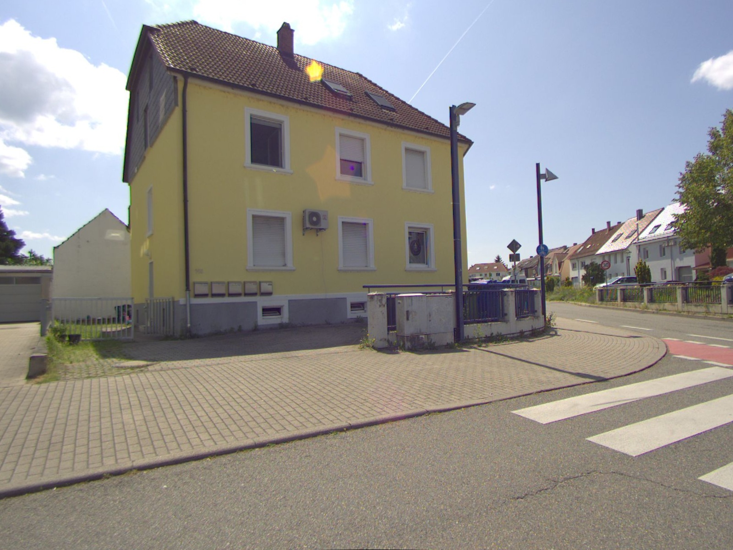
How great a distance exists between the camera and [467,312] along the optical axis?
11.4m

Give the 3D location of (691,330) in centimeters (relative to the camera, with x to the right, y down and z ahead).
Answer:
(953, 155, 1299)

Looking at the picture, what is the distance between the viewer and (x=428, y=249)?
18.1m

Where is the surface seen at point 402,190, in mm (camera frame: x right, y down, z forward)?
(1389, -3130, 17450)

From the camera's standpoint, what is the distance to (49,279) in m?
25.1

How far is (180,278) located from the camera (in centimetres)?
1272

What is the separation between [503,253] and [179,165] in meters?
12.5

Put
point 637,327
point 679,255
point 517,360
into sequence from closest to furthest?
point 517,360, point 637,327, point 679,255

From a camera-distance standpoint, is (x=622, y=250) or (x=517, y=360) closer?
(x=517, y=360)

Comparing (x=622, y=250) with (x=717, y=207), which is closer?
(x=717, y=207)

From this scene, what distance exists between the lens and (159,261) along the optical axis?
1468cm

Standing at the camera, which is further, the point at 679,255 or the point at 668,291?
the point at 679,255

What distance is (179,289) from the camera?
12702 mm

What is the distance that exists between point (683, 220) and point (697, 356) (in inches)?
618

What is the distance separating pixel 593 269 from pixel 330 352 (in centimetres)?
7060

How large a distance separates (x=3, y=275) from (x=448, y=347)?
31.4m

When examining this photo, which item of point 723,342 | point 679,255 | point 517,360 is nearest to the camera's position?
point 517,360

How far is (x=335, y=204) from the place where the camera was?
15695 mm

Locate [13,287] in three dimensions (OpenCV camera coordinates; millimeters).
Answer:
(-22367, 731, 29120)

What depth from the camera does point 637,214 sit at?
69289mm

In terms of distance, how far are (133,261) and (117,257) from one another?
725 cm

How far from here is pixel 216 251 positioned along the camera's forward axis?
13353 millimetres

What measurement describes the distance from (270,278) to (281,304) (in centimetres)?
86
